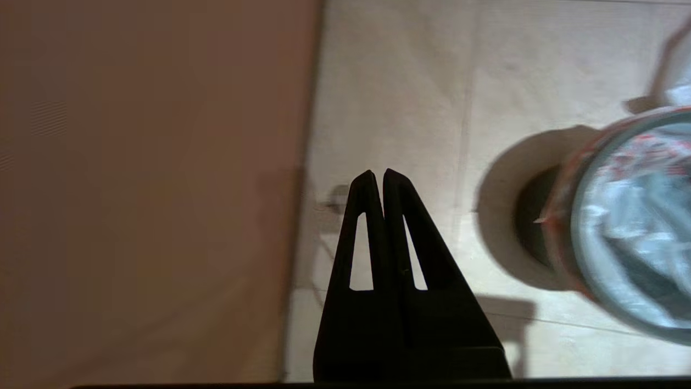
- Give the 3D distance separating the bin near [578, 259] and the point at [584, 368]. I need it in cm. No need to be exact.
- 38 cm
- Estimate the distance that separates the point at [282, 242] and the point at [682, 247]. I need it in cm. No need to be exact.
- 57 cm
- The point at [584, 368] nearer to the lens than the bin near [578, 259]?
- no
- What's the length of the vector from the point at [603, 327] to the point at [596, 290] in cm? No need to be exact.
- 34 cm
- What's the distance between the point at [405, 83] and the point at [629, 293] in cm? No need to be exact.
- 51 cm
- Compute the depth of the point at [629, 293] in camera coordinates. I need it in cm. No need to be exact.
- 40 cm
